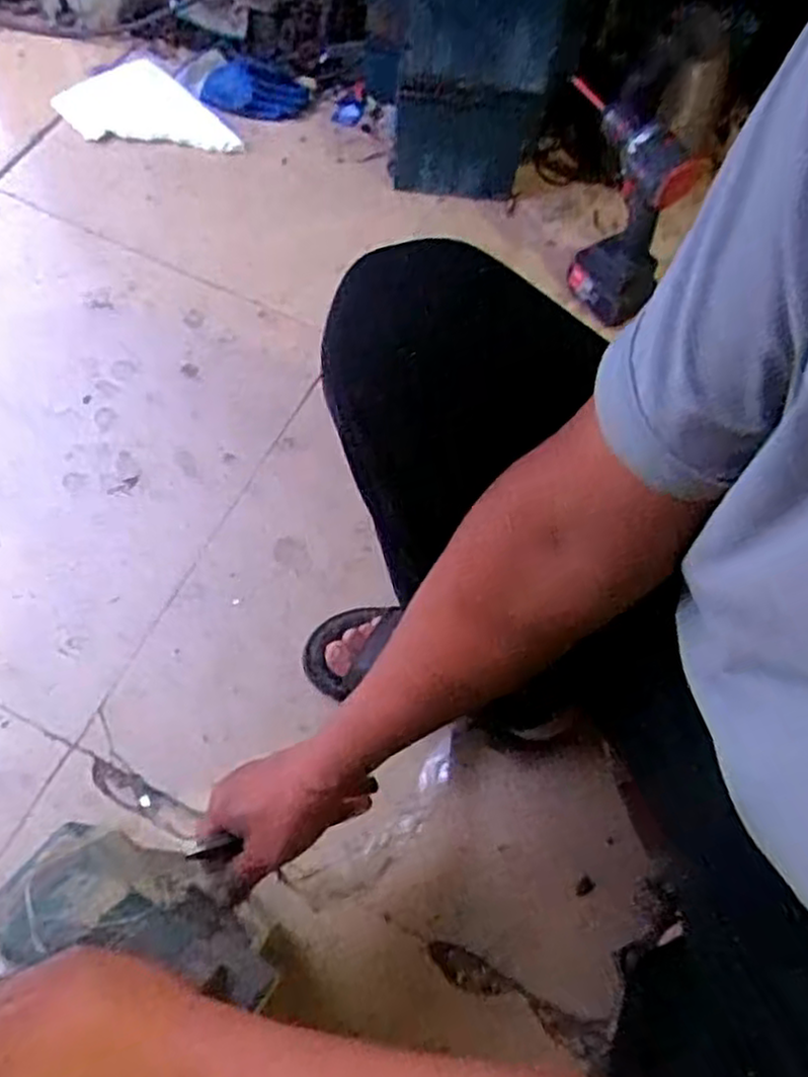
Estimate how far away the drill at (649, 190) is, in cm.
104.6
